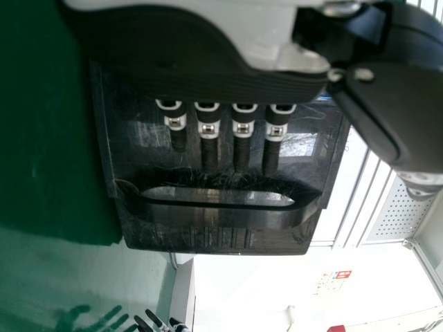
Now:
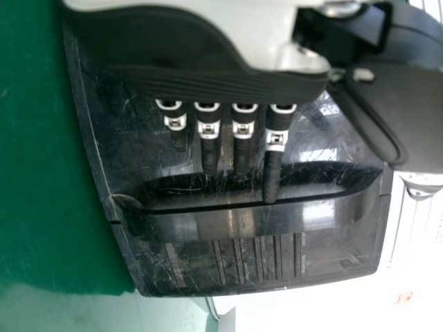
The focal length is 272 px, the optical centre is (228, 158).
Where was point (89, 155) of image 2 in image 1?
[101, 147]
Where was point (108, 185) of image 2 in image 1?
[113, 171]
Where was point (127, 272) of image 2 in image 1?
[118, 228]
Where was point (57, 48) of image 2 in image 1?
[78, 57]
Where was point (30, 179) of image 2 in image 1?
[61, 176]
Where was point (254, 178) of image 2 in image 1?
[226, 181]
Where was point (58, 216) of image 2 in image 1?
[78, 197]
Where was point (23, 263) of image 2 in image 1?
[59, 238]
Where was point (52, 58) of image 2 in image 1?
[75, 68]
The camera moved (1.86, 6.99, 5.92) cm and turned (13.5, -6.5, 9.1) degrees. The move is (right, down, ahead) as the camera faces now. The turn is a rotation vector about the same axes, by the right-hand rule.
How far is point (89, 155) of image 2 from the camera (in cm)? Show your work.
Same point in image 1: (101, 147)
Lens distortion: too large to triangulate
Depth ≈ 20.0 cm
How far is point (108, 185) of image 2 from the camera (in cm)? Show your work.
Same point in image 1: (113, 171)
Lens distortion: too large to triangulate
Depth ≈ 20.7 cm
